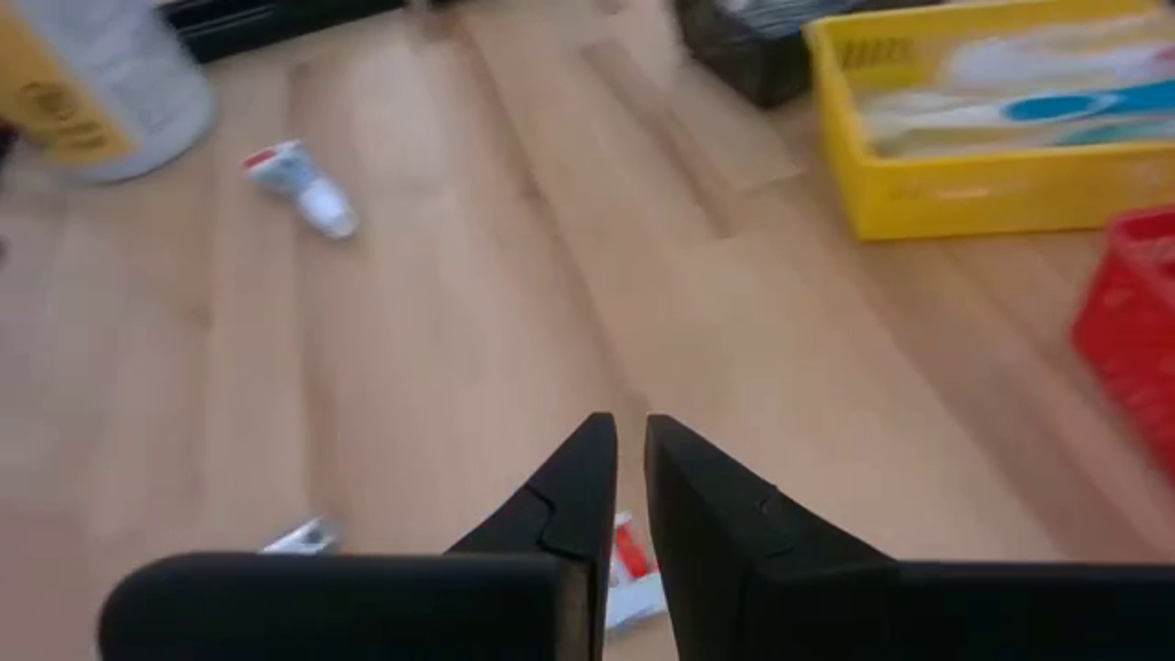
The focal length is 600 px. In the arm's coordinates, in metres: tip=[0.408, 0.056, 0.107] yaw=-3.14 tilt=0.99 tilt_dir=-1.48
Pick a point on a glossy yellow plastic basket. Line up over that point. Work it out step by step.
Glossy yellow plastic basket: at (1062, 186)
Spot straight below the gripper: (659, 591)
Error right in the picture ≈ 0.175 m
Error up in the picture ≈ 0.143 m
Picture right, in the arm's axes = (cos(yaw), sin(yaw)) = (cos(-3.14), sin(-3.14)) = (-1.000, -0.002)
Picture up, in the arm's axes = (-sin(yaw), cos(yaw)) = (0.002, -1.000)
Move = error right × picture right + error up × picture up = 0.175 × (-1.000, -0.002) + 0.143 × (0.002, -1.000) = (-0.175, -0.143) m
Target = tip + move = (0.408, 0.056) + (-0.175, -0.143) = (0.233, -0.087) m
Length of the move = √((-0.175)² + (-0.143)²) = 0.226 m
Lined up to begin with (within 0.02 m)? 0.226 ≥ 0.02, so no
